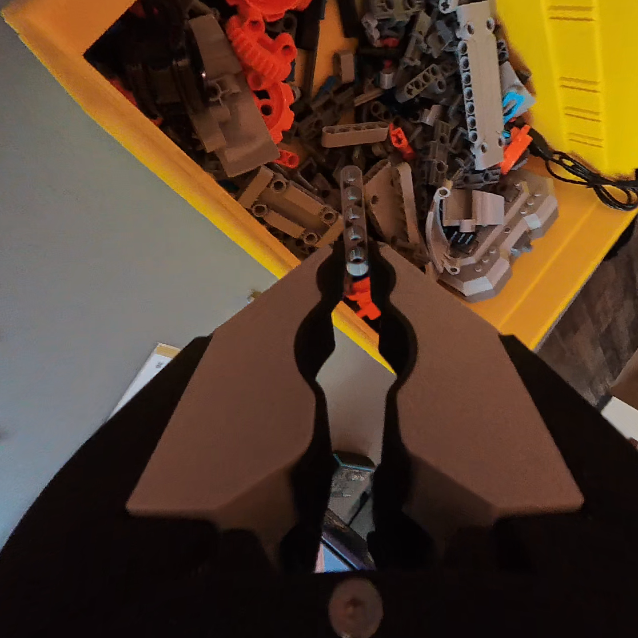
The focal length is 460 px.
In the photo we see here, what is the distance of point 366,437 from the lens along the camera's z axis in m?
0.432

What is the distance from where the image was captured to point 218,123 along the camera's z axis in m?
0.186

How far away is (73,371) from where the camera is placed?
0.238 meters

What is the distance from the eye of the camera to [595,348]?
3.217m

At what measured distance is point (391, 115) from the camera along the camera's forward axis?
0.249 m

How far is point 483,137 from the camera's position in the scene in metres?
0.258

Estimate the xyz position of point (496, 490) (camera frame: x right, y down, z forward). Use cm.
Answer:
(2.6, 2.4, 6.6)

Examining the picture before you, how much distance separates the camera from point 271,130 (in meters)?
0.199

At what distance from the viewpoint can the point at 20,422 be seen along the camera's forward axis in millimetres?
237

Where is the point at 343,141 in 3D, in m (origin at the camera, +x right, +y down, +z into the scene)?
(0.014, -0.093, 0.231)

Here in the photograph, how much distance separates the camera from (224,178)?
211 millimetres

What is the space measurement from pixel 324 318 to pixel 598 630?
0.073m

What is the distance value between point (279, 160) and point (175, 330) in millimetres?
107

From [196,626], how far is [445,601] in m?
0.027

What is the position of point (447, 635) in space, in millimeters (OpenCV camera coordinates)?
(14, 33, 49)
